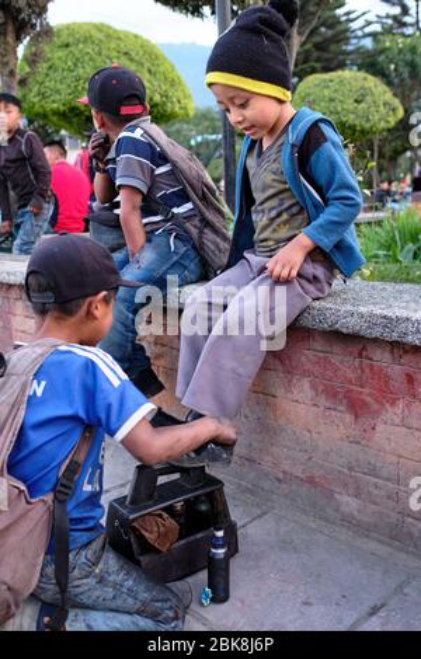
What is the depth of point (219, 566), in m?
2.297
